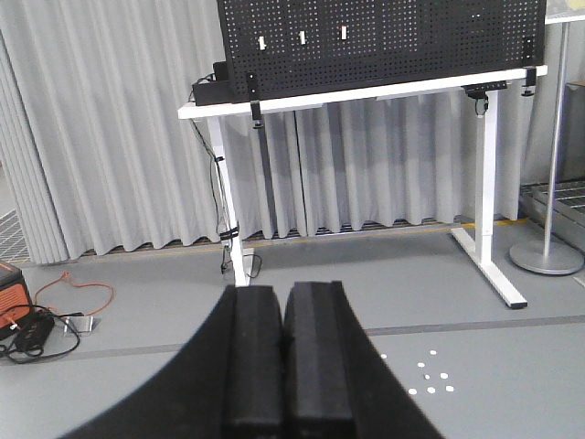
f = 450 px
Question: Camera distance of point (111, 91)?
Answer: ~2.17 metres

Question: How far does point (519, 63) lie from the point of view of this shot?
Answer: ~1.42 metres

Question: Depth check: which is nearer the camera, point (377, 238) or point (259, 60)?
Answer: point (259, 60)

